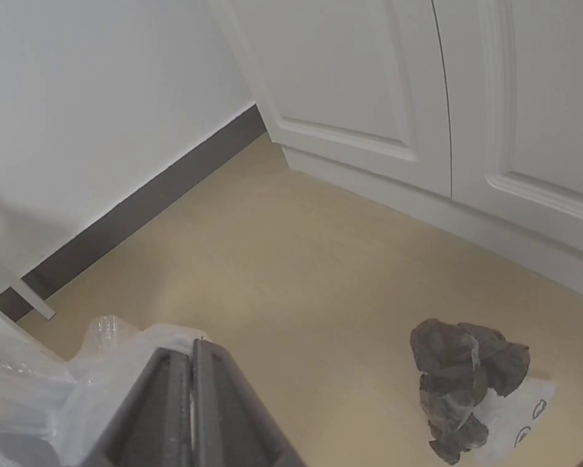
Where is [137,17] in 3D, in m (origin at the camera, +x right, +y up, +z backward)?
(-0.322, 0.489, -0.552)

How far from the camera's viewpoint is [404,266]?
1.640ft

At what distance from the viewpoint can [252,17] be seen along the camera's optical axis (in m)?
0.436

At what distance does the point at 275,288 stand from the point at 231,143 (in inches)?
19.51

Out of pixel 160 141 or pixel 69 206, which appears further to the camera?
pixel 160 141

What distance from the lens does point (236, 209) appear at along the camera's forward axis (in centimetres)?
71.6

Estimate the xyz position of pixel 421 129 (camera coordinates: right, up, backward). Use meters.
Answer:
(0.170, 0.123, -0.395)

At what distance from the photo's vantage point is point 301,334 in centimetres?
46.9

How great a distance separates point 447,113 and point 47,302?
90.6 centimetres

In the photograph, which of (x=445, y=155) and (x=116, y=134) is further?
(x=116, y=134)

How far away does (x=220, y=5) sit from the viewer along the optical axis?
458mm

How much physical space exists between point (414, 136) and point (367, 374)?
0.304 m

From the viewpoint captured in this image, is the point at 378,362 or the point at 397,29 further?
the point at 378,362

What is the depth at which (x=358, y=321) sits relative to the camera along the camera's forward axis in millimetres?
461

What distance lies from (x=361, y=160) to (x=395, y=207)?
109 millimetres

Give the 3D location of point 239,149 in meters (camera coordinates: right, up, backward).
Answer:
(-0.143, 0.242, -0.893)

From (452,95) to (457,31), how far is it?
7.4 cm

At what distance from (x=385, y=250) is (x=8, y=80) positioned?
79.4 centimetres

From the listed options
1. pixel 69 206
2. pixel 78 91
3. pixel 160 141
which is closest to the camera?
pixel 78 91

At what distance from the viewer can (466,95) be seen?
315 mm

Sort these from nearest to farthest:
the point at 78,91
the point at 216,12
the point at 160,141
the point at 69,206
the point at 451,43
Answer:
the point at 451,43, the point at 216,12, the point at 78,91, the point at 69,206, the point at 160,141

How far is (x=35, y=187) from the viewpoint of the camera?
552mm

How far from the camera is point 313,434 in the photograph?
0.368 m
